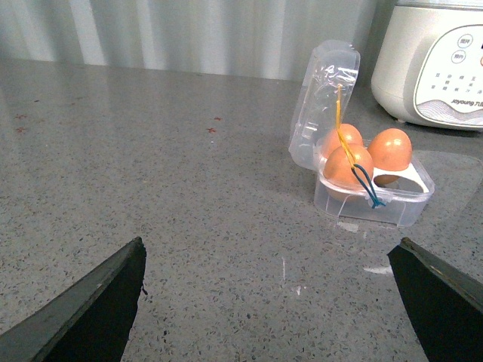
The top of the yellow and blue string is 88 millimetres above the counter.
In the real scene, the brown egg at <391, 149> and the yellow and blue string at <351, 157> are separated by 61 millimetres, point to point.
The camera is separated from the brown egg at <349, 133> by 293 millimetres.
